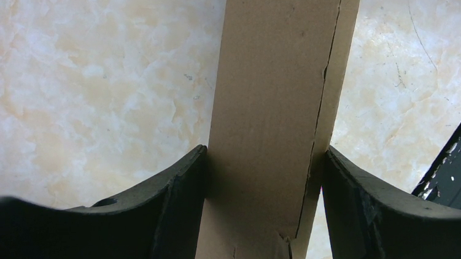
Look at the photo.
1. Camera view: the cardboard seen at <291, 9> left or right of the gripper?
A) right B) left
A)
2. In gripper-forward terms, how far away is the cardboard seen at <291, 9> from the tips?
18mm
